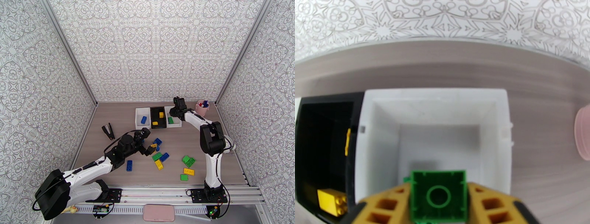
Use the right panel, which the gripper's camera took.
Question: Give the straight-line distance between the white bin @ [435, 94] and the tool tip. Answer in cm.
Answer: 7.0 cm

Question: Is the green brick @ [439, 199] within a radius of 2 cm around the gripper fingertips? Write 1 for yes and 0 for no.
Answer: 1

